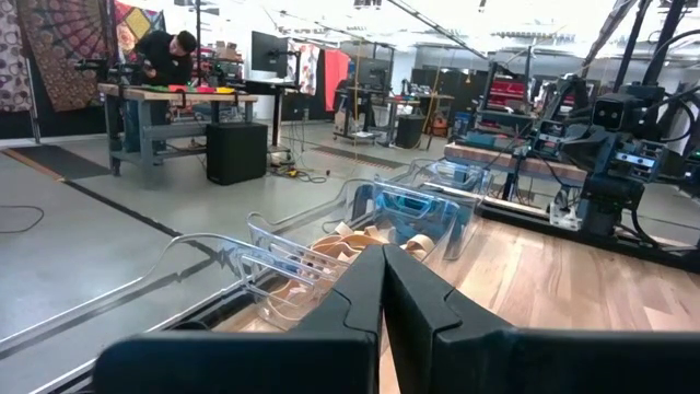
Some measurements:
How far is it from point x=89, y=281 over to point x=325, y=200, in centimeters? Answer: Estimated: 204.2 cm.
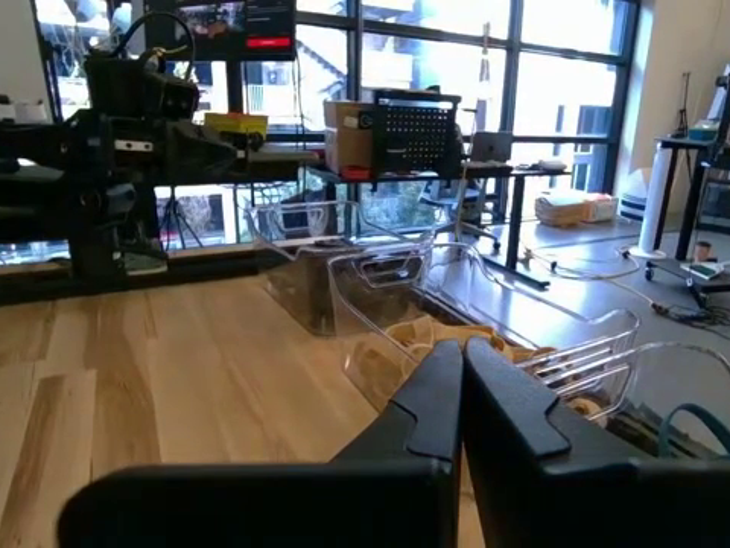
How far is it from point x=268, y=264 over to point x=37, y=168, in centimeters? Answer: Estimated: 29.2 cm.
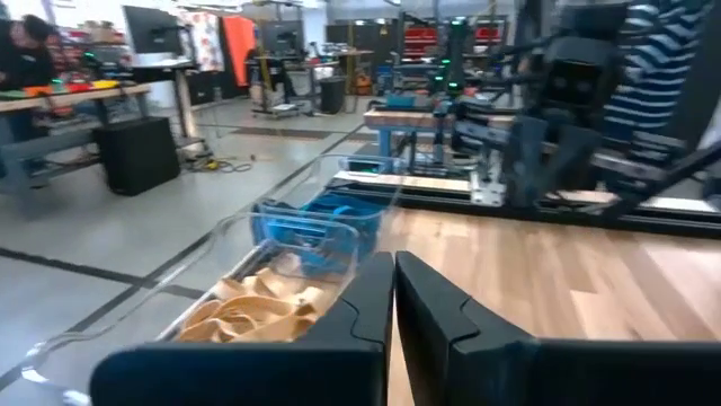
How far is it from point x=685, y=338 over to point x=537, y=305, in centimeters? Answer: Estimated: 14.4 cm.
